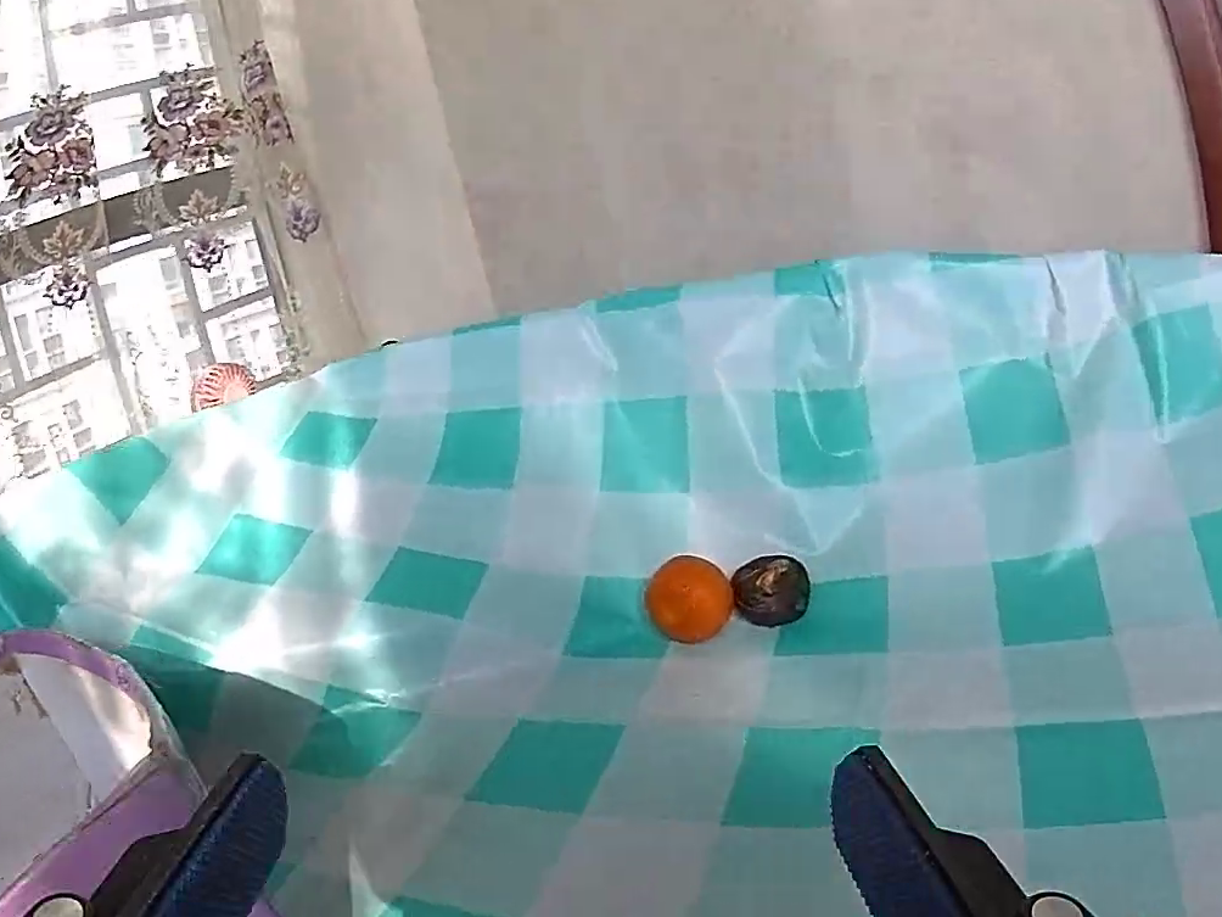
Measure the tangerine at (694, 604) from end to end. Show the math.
Physical size ≈ 4.4 cm
Opposite edges: (658, 568), (720, 630)
Size in pixels = sqrt((720 - 658)^2 + (630 - 568)^2) = 88 px
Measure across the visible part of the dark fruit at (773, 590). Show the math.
Physical size ≈ 4.0 cm
Opposite edges: (733, 598), (809, 584)
Size in pixels = sqrt((809 - 733)^2 + (598 - 584)^2) = 77 px
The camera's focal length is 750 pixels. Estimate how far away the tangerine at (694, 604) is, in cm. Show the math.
Depth = focal length * physical size / size in pixels = 750 * 4.4 / 88 = 37.5 cm
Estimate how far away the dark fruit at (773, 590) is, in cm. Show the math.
Depth = focal length * physical size / size in pixels = 750 * 4.0 / 77 = 39.0 cm
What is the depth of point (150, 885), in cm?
7.3
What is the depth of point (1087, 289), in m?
0.32
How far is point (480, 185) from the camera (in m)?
0.84
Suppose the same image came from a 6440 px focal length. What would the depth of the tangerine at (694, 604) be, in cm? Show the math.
Depth = focal length * physical size / size in pixels = 6440 * 4.4 / 88 = 322.0 cm
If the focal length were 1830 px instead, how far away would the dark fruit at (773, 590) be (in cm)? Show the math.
Depth = focal length * physical size / size in pixels = 1830 * 4.0 / 77 = 95.1 cm
